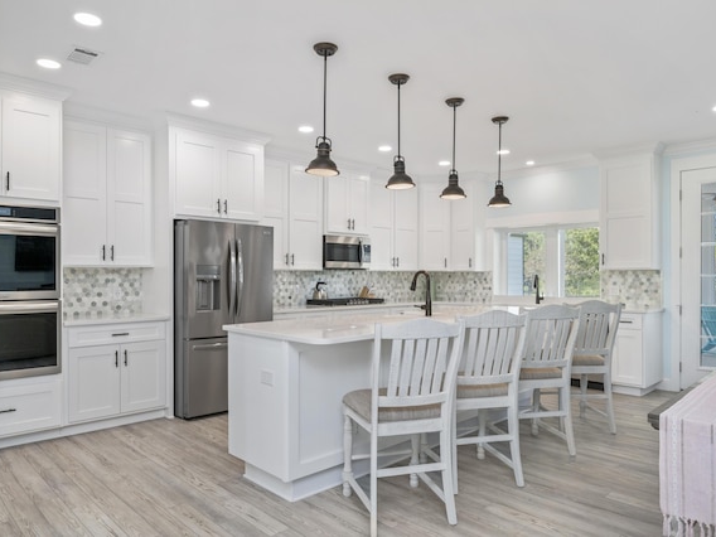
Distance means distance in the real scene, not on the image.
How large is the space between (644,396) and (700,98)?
2.91m

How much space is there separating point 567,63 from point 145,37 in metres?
2.60

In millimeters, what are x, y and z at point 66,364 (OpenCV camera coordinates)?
(-2226, 736, 3875)

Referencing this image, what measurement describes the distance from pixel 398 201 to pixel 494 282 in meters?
1.72

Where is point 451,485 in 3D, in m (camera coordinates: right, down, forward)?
(0.47, 1.09, 2.54)

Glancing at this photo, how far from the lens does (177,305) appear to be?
14.6ft

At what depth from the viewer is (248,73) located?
11.4ft

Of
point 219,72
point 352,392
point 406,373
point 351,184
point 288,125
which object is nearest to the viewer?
point 406,373

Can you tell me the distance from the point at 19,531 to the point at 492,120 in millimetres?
4299

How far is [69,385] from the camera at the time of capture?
3.89m

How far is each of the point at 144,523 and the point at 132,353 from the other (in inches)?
78.1

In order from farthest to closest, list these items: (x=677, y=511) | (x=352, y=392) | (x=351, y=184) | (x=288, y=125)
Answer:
(x=351, y=184) → (x=288, y=125) → (x=352, y=392) → (x=677, y=511)

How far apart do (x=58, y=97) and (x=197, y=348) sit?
2237mm

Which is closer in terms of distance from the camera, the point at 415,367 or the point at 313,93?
the point at 415,367

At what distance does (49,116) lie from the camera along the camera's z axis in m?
3.83

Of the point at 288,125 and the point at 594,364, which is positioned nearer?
the point at 594,364

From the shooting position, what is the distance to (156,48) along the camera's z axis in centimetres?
310

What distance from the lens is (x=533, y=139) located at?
5.12m

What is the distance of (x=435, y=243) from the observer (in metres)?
6.99

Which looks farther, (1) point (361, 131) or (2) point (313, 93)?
(1) point (361, 131)

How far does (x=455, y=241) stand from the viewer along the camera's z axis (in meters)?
6.96

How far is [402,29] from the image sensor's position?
2.83m

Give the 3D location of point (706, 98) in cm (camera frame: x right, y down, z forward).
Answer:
(268, -131, 393)
